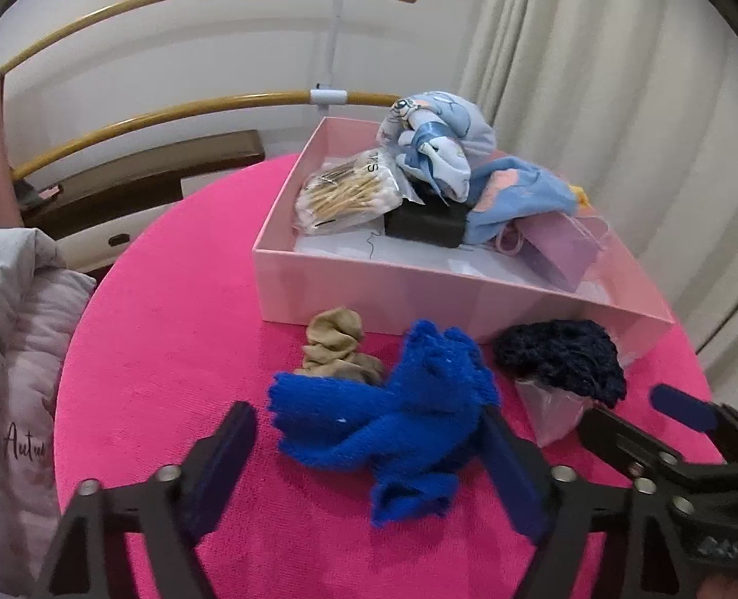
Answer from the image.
> Give an estimate of the distance between the bright blue knit cloth @ [397, 416] and the spot at [624, 333].
approx 166 mm
> What is the distance between the camera and the pink round table @ [182, 299]?
The depth is 167 mm.
> The black case — depth?
Close to 209 mm.
> which one closer to camera, the spot at [426, 196] or the spot at [378, 527]?
Going with the spot at [378, 527].
